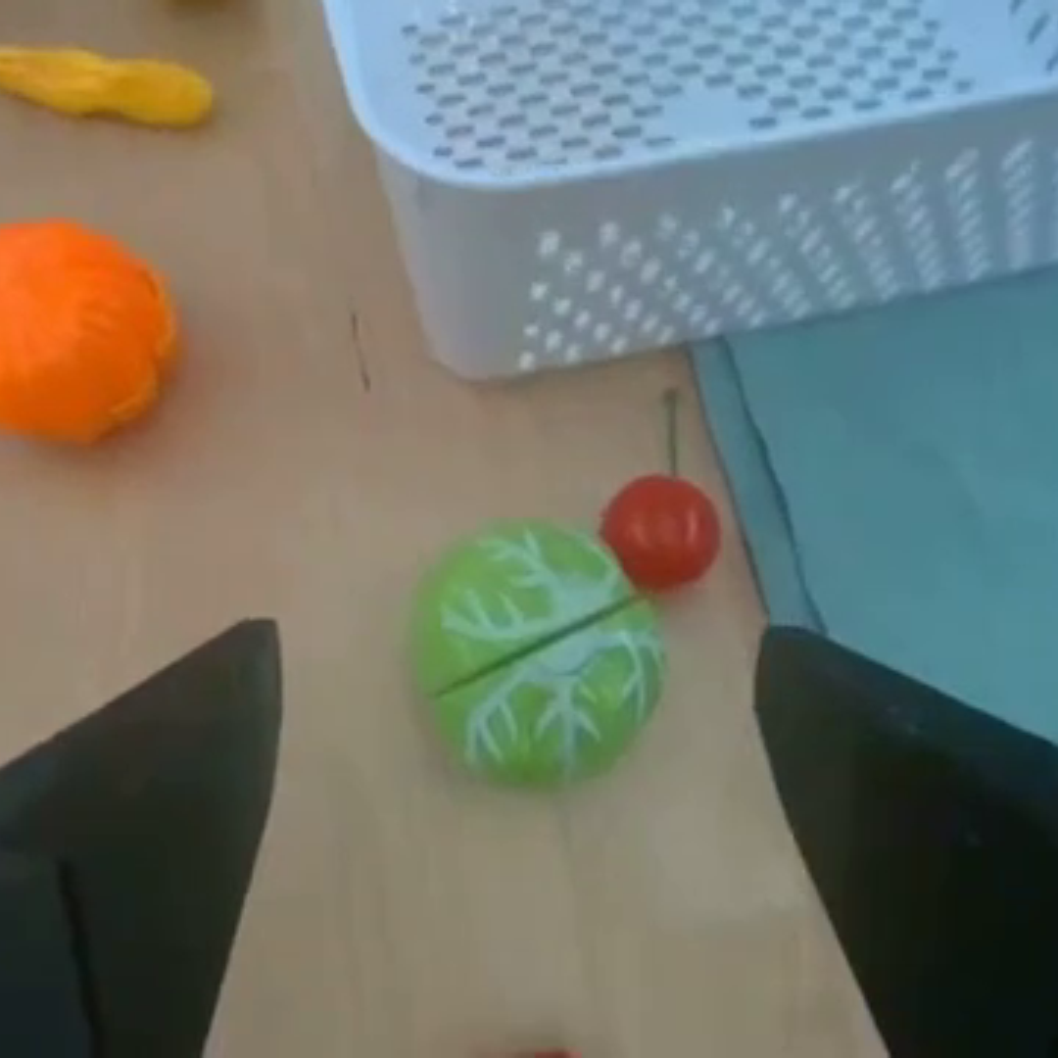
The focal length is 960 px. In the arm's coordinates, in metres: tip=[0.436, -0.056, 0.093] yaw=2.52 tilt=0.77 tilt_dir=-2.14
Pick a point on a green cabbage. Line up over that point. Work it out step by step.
Green cabbage: at (536, 653)
Spot straight below the gripper: (513, 778)
Error right in the picture ~ 0.005 m
Error up in the picture ~ 0.019 m
Picture right, in the arm's axes = (cos(yaw), sin(yaw)) = (cos(2.52), sin(2.52)) = (-0.813, 0.582)
Picture up, in the arm's axes = (-sin(yaw), cos(yaw)) = (-0.582, -0.813)
Move = error right * picture right + error up * picture up = 0.005 * (-0.813, 0.582) + 0.019 * (-0.582, -0.813) = (-0.015, -0.013) m
New position = tip + move = (0.436, -0.056) + (-0.015, -0.013) = (0.421, -0.069) m
Length of the move = sqrt((-0.015)**2 + (-0.013)**2) = 0.01985 m
Lined up already (within 0.02 m)? 0.01985 < 0.02, so yes
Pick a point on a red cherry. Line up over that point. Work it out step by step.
Red cherry: at (659, 530)
Spot straight below the gripper: (513, 778)
Error right in the picture ~ 0.032 m
Error up in the picture ~ 0.051 m
Picture right, in the arm's axes = (cos(yaw), sin(yaw)) = (cos(2.52), sin(2.52)) = (-0.813, 0.582)
Picture up, in the arm's axes = (-sin(yaw), cos(yaw)) = (-0.582, -0.813)
Move = error right * picture right + error up * picture up = 0.032 * (-0.813, 0.582) + 0.051 * (-0.582, -0.813) = (-0.056, -0.023) m
New position = tip + move = (0.436, -0.056) + (-0.056, -0.023) = (0.380, -0.079) m
Length of the move = sqrt((-0.056)**2 + (-0.023)**2) = 0.061 m
Lined up already (within 0.02 m)? 0.061 >= 0.02, so no
